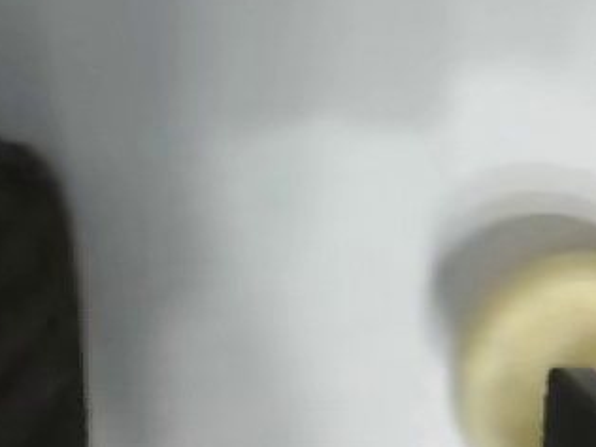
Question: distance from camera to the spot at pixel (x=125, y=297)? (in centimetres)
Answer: 29.5

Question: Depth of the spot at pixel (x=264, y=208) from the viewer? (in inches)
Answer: 11.0

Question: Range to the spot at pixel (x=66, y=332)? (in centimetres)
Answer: 29.4

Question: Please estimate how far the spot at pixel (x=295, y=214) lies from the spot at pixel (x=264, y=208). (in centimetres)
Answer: 0.9

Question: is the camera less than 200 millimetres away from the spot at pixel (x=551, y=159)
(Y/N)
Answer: N

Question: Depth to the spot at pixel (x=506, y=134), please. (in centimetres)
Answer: 25.6

